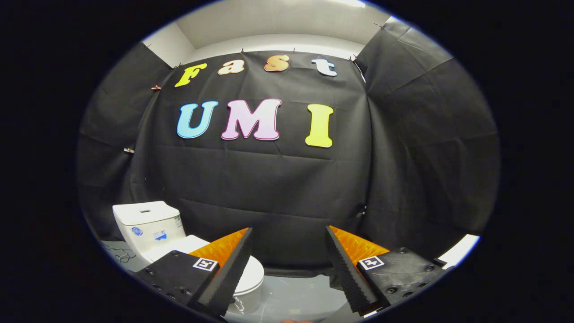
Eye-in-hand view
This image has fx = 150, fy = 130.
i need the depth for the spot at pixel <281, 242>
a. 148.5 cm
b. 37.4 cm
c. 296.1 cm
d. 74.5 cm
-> d
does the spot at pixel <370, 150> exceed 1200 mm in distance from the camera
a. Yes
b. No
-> b
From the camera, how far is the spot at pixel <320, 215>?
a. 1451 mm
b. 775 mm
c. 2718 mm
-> b
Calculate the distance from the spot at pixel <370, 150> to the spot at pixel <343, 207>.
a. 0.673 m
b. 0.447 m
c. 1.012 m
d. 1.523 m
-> b
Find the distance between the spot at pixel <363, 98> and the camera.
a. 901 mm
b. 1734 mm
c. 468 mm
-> a
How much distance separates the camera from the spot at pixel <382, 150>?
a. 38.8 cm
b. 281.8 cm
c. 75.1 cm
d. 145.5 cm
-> c
